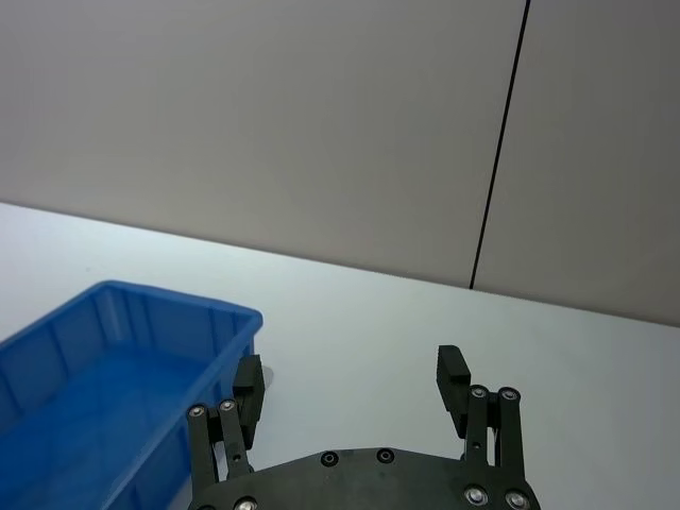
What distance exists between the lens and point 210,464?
118 millimetres

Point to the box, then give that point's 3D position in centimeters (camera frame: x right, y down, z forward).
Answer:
(129, 312), at (-20.7, 5.7, 41.2)

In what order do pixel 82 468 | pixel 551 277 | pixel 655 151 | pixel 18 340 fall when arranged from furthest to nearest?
pixel 551 277
pixel 655 151
pixel 18 340
pixel 82 468

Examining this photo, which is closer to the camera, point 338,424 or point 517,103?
point 338,424

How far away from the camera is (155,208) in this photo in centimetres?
67.8

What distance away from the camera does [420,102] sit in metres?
0.487

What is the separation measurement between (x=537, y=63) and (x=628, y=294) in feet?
0.969

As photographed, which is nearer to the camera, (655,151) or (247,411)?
(247,411)

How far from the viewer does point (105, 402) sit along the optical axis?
1.190 feet

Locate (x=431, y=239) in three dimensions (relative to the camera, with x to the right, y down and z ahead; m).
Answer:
(0.124, -0.021, 0.555)

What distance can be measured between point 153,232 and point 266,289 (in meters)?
0.269

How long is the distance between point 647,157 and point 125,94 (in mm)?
669

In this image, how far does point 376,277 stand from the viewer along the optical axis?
0.579m

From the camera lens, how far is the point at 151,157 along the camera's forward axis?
638 mm

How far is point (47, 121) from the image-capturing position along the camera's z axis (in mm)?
671

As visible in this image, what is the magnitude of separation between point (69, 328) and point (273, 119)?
1.122 feet

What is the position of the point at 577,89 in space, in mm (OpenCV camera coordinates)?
(249, -173, 431)

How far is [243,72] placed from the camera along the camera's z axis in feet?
1.766
